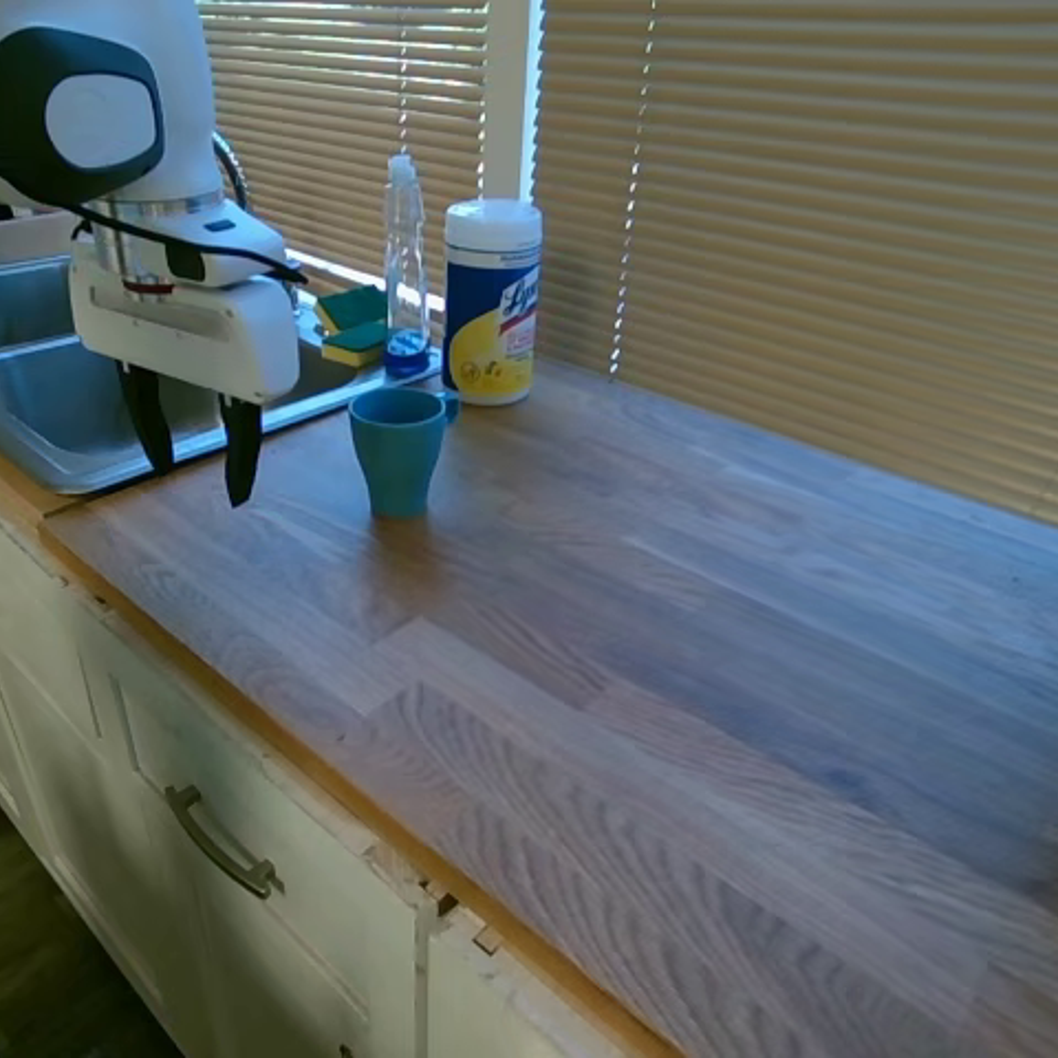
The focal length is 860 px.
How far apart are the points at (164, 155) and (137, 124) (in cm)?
2.8
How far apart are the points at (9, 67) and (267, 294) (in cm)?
18.2
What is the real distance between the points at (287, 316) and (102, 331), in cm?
16.7
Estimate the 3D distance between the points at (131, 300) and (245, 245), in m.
0.119
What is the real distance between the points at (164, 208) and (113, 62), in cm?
9.4
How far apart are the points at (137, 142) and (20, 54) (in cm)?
6.9
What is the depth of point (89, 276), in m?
0.618
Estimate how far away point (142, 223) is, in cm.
53.3
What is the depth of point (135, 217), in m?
0.532
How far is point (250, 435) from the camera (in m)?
0.624
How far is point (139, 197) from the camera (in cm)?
52.6
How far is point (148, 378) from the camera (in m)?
0.654
